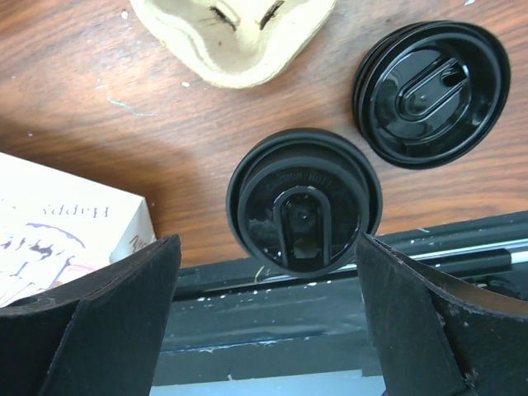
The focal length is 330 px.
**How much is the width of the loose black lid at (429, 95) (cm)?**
Somewhere near 9.4 centimeters.

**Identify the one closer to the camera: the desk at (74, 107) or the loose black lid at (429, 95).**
The closer one is the loose black lid.

